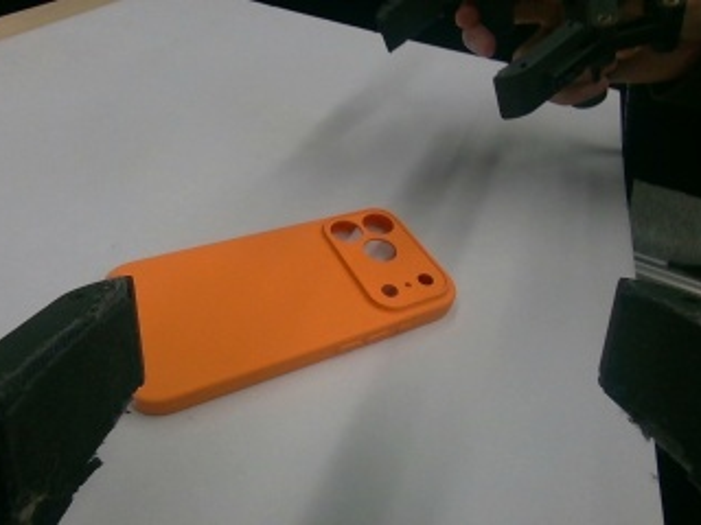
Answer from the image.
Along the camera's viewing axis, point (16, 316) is 19.4 cm out.
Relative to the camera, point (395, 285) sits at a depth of 22.2 cm.
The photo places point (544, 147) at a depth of 37.3 cm.
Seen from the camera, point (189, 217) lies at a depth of 25.6 cm.
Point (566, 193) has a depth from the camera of 33.1 cm.
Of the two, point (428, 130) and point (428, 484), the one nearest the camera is point (428, 484).
